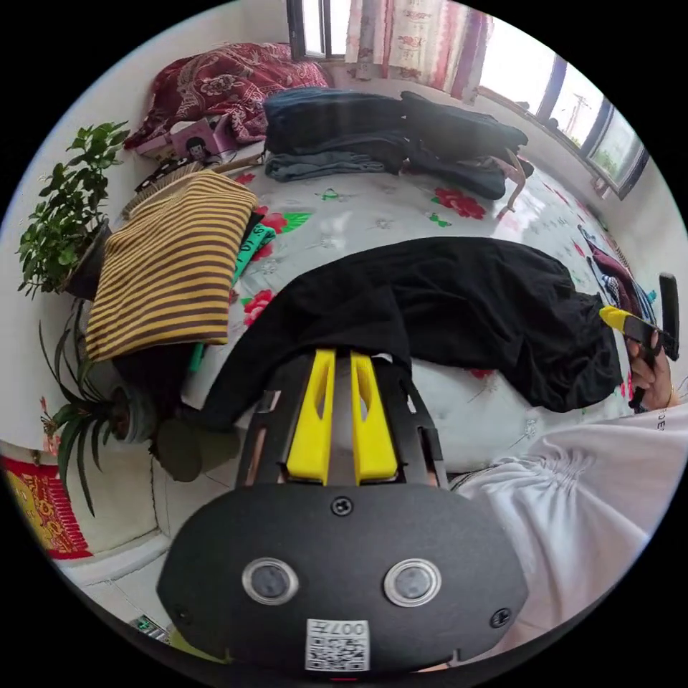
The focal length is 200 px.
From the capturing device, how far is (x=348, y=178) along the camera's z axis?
44.8 centimetres

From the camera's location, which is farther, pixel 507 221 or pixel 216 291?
pixel 507 221

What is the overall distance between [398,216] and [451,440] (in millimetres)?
472

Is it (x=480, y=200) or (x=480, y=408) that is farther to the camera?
(x=480, y=200)

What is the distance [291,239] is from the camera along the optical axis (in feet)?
1.232

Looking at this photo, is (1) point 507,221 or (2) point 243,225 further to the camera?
(1) point 507,221

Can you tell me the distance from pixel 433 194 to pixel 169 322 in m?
0.670

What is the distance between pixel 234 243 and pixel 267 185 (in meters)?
0.366

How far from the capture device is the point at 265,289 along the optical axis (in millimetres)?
345

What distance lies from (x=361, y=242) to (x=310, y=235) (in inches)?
4.24

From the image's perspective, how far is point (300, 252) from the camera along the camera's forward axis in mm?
366

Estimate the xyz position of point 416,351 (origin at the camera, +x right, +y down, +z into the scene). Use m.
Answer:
(0.111, 0.002, 0.307)

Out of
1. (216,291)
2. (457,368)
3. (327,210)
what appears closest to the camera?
(216,291)

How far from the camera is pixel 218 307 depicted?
227 mm

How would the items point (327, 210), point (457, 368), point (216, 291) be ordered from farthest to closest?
point (327, 210), point (457, 368), point (216, 291)

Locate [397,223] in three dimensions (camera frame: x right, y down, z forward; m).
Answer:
(0.116, -0.286, 0.395)

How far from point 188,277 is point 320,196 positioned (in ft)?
1.268

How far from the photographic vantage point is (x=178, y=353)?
9.72 inches

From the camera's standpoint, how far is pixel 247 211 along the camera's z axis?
0.885 feet

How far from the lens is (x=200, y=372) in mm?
296

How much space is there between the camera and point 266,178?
0.454 m

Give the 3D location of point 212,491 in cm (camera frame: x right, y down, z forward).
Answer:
(-89.7, 94.6, 96.9)

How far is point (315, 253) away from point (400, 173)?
17.03 inches
